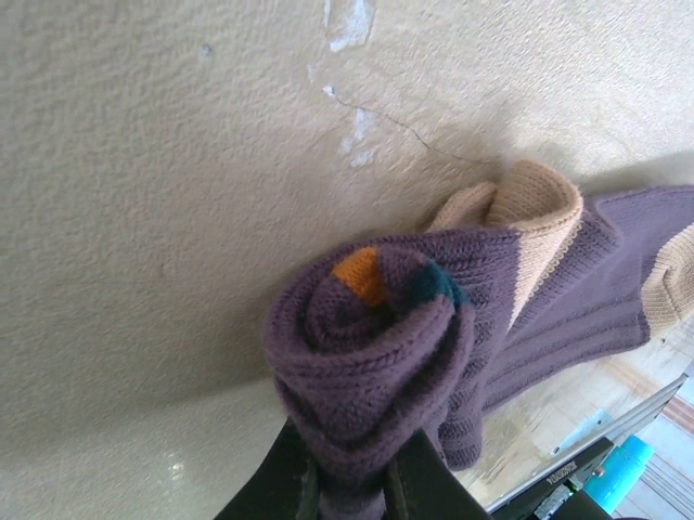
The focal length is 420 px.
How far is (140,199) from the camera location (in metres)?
0.063

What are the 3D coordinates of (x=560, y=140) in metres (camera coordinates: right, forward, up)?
(0.059, 0.113, 0.032)

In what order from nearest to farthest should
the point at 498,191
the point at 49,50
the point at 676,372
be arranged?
the point at 49,50 → the point at 498,191 → the point at 676,372

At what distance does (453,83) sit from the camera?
0.084m

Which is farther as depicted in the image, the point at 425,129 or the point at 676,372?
the point at 676,372

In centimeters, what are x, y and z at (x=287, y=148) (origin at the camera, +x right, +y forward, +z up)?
(-0.9, 7.1, 1.8)

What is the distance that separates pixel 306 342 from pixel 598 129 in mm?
107

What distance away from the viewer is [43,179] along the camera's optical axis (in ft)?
0.179

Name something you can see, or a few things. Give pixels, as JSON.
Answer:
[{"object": "purple knit sock roll", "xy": [381, 336]}]

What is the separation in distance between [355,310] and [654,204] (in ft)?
0.415

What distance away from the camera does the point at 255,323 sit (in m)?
0.088

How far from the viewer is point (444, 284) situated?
77mm

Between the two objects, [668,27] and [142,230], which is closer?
[142,230]

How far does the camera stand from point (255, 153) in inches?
2.70

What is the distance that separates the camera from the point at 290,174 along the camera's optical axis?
7.4 cm

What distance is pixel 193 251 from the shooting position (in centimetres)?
7.2

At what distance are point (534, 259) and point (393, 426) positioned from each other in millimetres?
49

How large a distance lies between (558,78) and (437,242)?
5.4 centimetres
